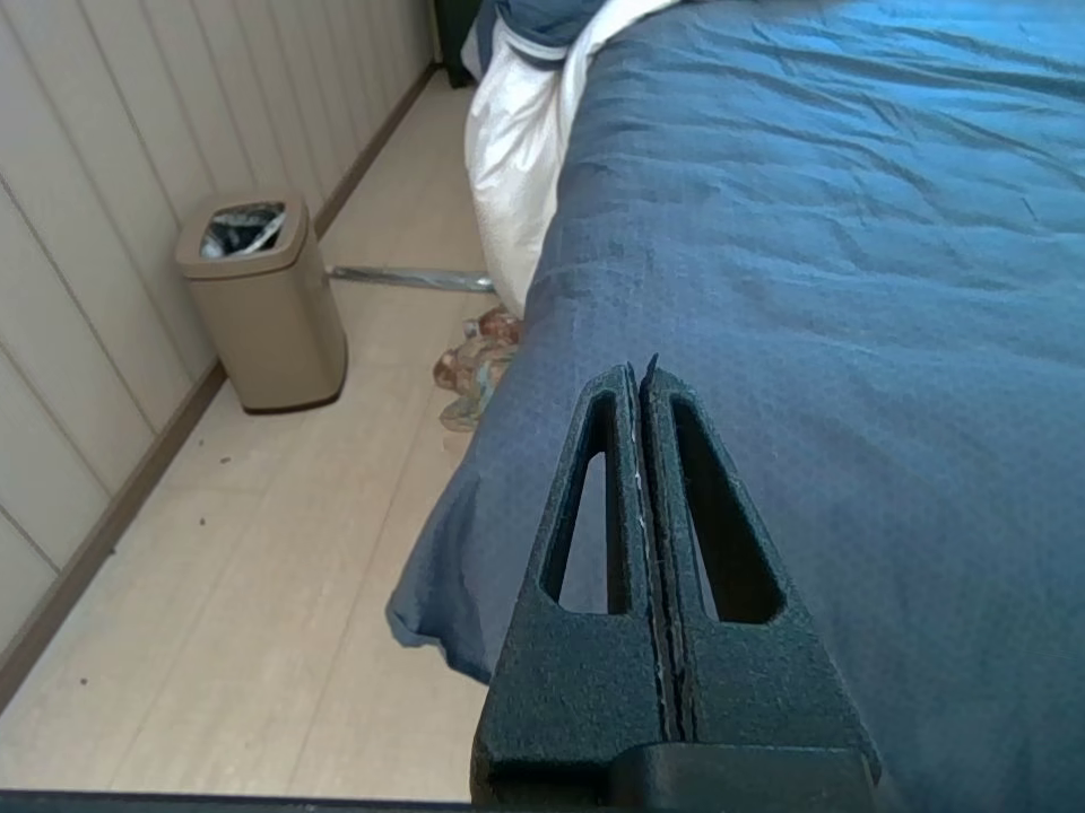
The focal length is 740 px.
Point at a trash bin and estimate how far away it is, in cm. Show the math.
Pixel: (265, 300)
Edges: (231, 196), (292, 409)
Apparent span = √((292 - 231)² + (409 - 196)²) = 222 px
Real span ≈ 32.6 cm
Distance from the camera = focal length × real span / apparent span = 740 × 32.6 / 222 = 108.7 cm
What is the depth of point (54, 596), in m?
0.896
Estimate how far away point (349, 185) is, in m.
1.589
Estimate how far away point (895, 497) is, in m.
0.346
